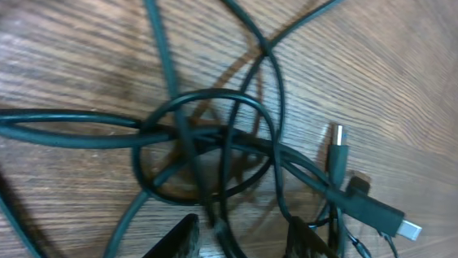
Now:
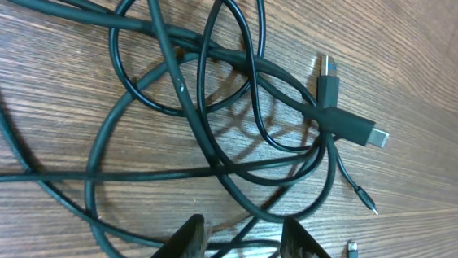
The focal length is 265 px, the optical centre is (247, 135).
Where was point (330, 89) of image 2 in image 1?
[342, 158]
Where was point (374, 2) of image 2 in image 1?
[381, 67]
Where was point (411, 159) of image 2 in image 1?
[404, 203]
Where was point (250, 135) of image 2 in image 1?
[261, 208]
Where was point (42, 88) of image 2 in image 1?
[55, 198]
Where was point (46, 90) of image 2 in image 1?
[59, 199]
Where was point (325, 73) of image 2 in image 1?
[338, 143]
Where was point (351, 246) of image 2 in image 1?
out of view
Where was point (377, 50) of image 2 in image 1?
[381, 110]
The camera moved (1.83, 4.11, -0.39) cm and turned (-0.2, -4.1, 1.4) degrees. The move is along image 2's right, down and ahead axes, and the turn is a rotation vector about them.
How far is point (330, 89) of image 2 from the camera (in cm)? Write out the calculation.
Match in image 1: (342, 158)
Lens distortion: small
Corrected for the turn = (342, 158) rotated by (0.2, 4.1, -1.4) degrees = (365, 155)
Disparity in y = 155 − 89 = 66 px
Pixels from centre = 155 − 135 = 20 px
Depth = (focal length × move down − pixels from centre × move ahead) / disparity = (265 × 4.11 − 20 × (-0.39)) / 66 = (1089.15 − (-7.8)) / 66 = 1096.95 / 66 = 16.6 cm
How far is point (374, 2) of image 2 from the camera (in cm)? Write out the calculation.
Match in image 1: (381, 67)
Lens distortion: small
Corrected for the turn = (381, 67) rotated by (0.2, 4.1, -1.4) degrees = (404, 60)
Disparity in y = 60 − 2 = 58 px
Pixels from centre = 60 − 135 = -75 px
Depth = (focal length × move down − pixels from centre × move ahead) / disparity = (265 × 4.11 − (-75) × (-0.39)) / 58 = (1089.15 − 29.25) / 58 = 1059.9 / 58 = 18.3 cm
